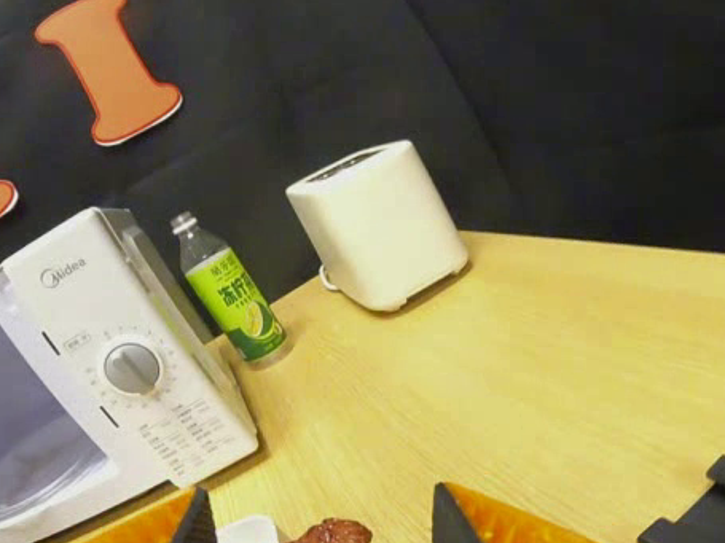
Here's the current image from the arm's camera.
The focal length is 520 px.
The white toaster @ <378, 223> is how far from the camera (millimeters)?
498
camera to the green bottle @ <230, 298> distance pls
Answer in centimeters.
54.8
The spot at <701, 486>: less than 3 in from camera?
no
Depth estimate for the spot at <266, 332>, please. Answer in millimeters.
568
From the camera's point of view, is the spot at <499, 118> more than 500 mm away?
yes
